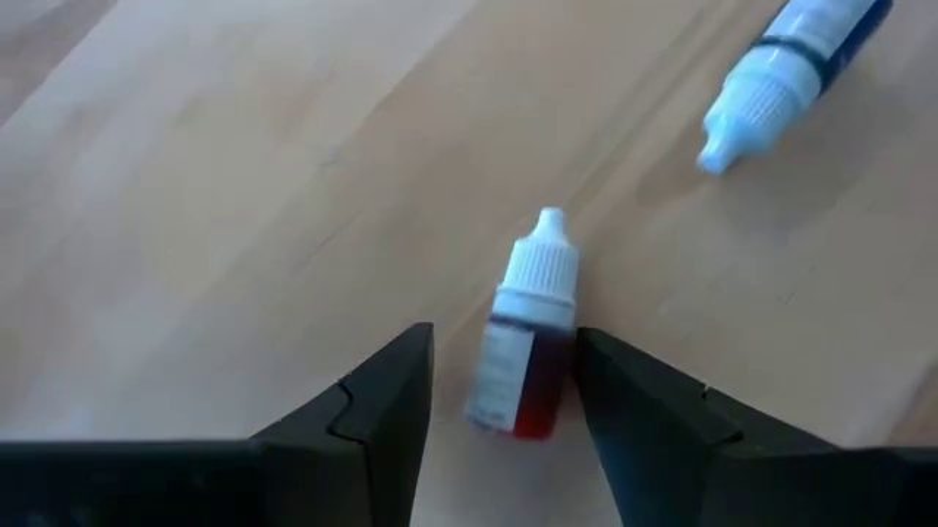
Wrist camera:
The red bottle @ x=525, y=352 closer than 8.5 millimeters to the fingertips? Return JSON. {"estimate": false}
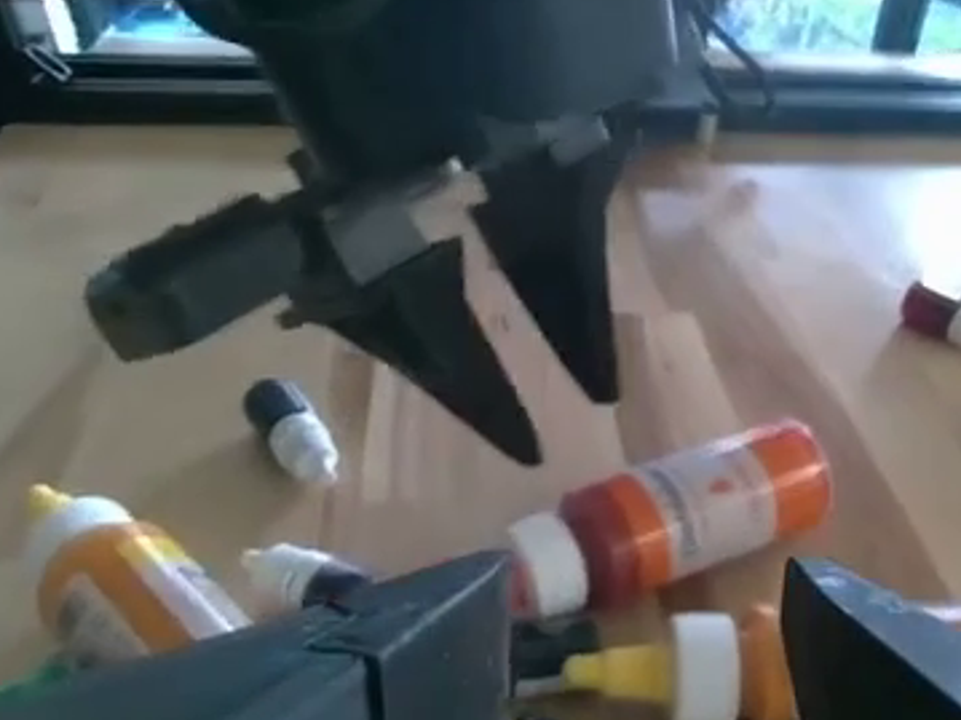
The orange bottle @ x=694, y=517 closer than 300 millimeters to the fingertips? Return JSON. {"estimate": true}
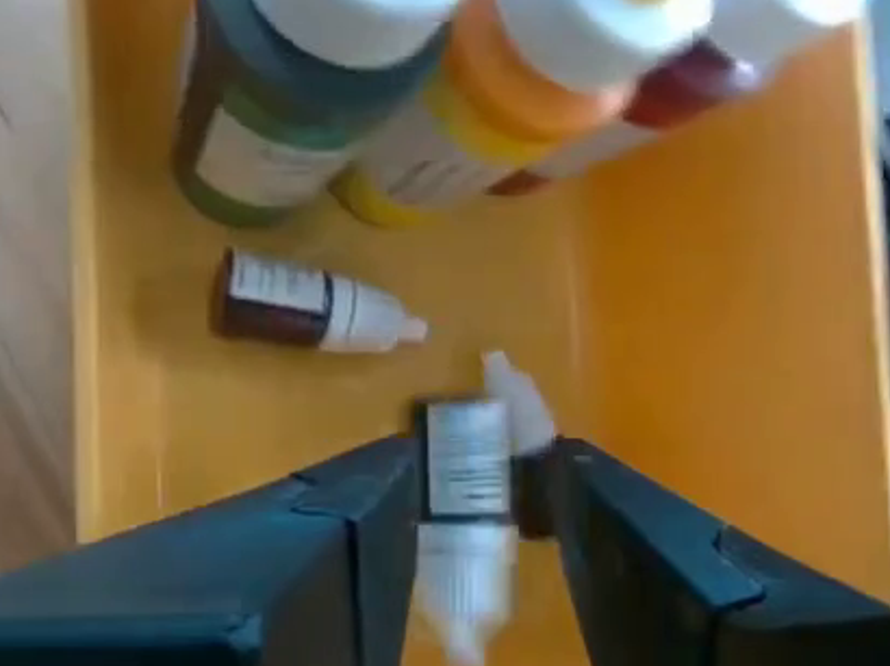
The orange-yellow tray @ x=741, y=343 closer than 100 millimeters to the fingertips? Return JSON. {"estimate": true}
